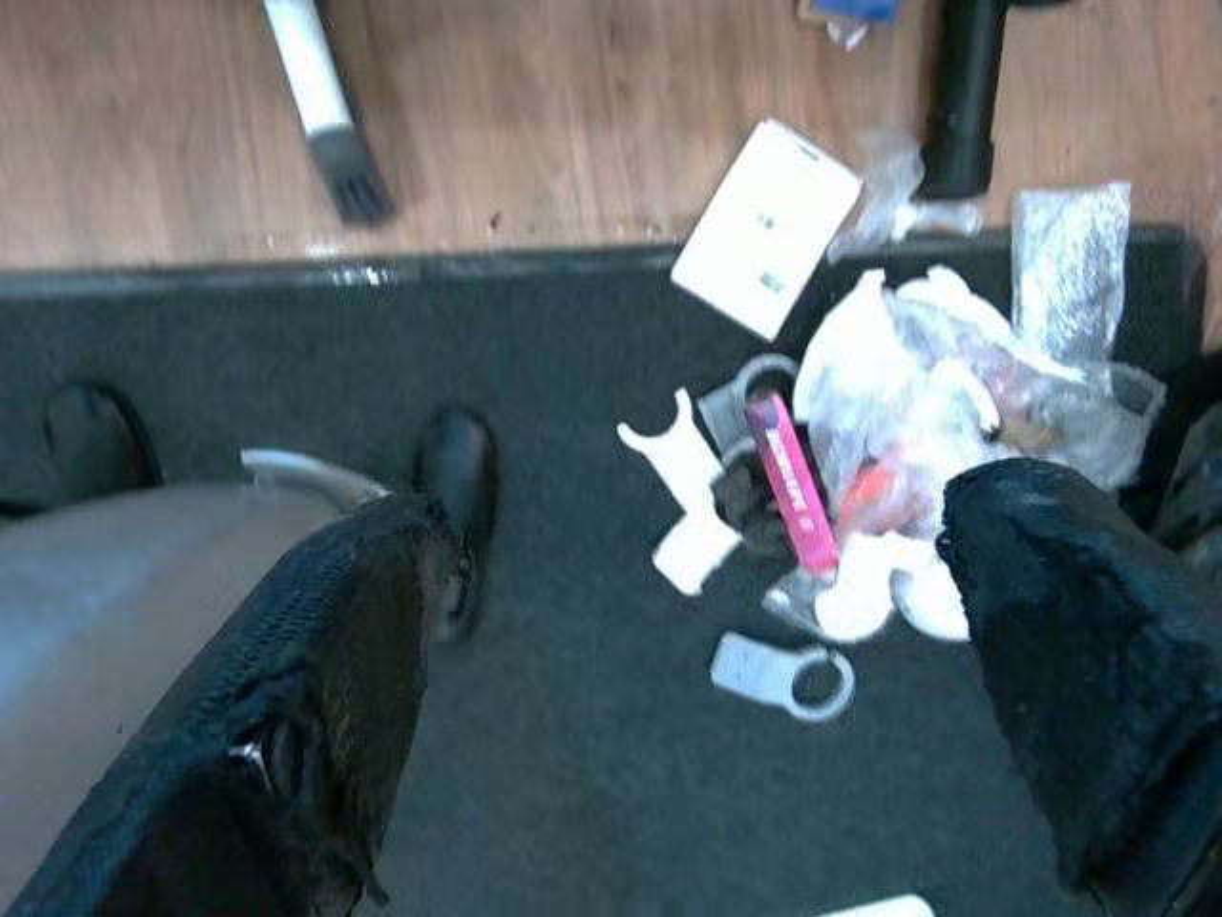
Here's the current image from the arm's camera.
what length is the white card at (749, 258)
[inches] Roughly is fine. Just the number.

6

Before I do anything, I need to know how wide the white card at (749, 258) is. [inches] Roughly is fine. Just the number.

4

